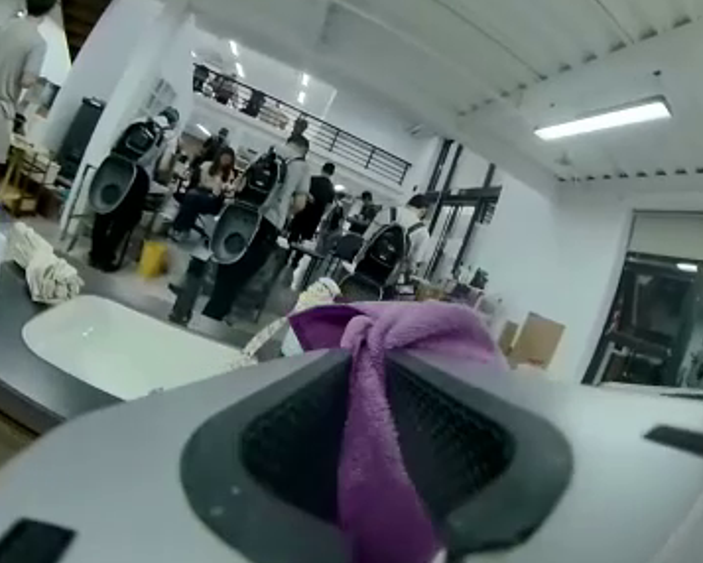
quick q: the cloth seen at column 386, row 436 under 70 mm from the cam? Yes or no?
no
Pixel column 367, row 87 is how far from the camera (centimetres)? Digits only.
271.3
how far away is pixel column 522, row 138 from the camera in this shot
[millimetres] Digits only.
2897
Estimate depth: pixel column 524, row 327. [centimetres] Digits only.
366.2
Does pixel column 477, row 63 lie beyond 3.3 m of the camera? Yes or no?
no
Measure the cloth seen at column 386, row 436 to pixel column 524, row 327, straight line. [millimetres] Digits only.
4232
